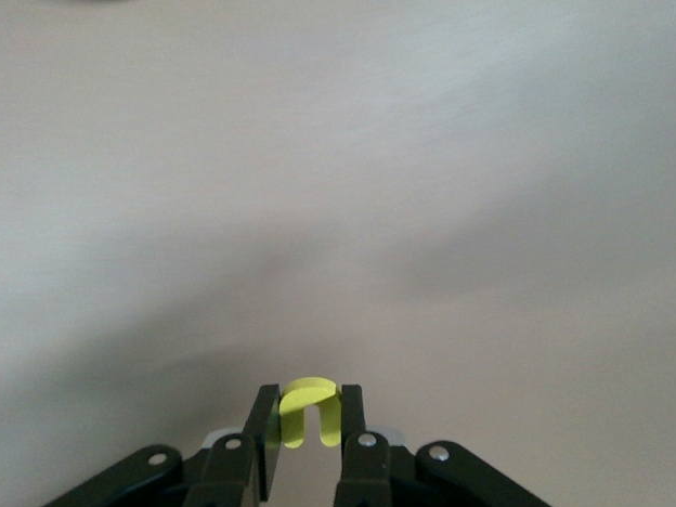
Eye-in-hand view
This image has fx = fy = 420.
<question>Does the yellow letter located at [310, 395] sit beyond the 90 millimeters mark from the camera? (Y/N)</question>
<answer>Y</answer>
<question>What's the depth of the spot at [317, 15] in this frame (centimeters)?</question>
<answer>approx. 24.5 centimeters</answer>
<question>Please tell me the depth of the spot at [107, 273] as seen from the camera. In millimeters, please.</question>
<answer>approx. 262 millimeters</answer>
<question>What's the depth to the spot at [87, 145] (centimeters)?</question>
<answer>approx. 24.8 centimeters</answer>
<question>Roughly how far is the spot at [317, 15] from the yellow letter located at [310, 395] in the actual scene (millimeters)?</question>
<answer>approx. 214 millimeters</answer>
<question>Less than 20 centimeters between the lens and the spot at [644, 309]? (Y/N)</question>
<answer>N</answer>
